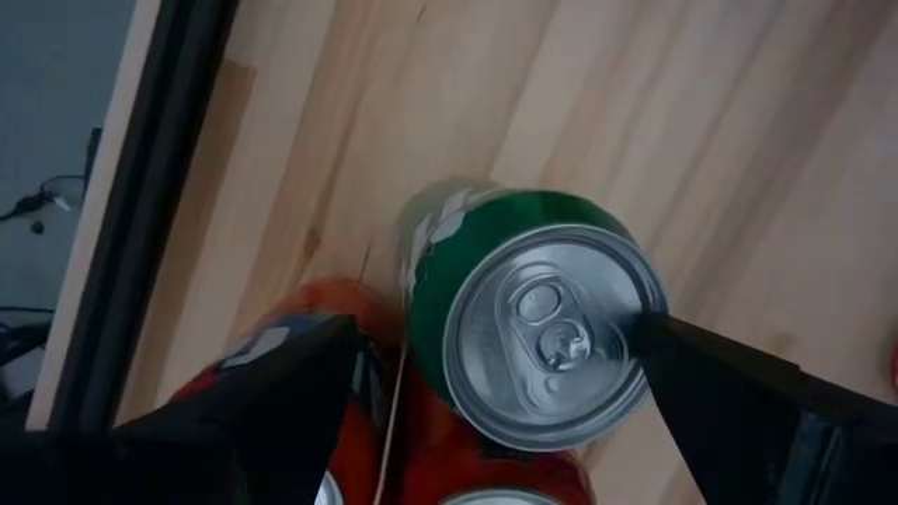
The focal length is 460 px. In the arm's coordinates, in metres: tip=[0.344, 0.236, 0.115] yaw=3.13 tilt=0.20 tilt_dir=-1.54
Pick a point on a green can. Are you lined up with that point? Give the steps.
Green can: pixel (540, 316)
Where the gripper would land: (494, 335)
Offset right in the picture ≈ 0.009 m
Offset up in the picture ≈ 0.008 m
Picture right, in the arm's axes = (cos(yaw), sin(yaw)) = (cos(3.13), sin(3.13)) = (-1.000, 0.012)
Picture up, in the arm's axes = (-sin(yaw), cos(yaw)) = (-0.012, -1.000)
Move = offset right × picture right + offset up × picture up = 0.009 × (-1.000, 0.012) + 0.008 × (-0.012, -1.000) = (-0.009, -0.008) m
Goal = tip + move = (0.344, 0.236) + (-0.009, -0.008) = (0.335, 0.228) m
Length of the move = √((-0.009)² + (-0.008)²) = 0.012 m
Lined up (within 0.02 m)? 0.012 < 0.02, so yes
